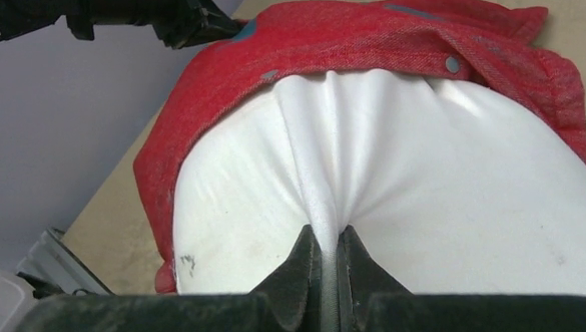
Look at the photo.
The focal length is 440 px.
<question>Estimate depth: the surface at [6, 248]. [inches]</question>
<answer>Approx. 29.5 in.</answer>
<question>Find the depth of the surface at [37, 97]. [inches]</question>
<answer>Approx. 27.8 in.</answer>
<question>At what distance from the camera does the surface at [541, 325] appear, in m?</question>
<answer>Approx. 0.032 m.</answer>
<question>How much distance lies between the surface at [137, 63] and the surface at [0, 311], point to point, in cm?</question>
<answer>Approx. 47.5 cm.</answer>
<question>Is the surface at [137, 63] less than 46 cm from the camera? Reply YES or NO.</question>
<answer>NO.</answer>
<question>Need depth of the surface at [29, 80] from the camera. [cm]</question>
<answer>Approx. 69.3 cm.</answer>
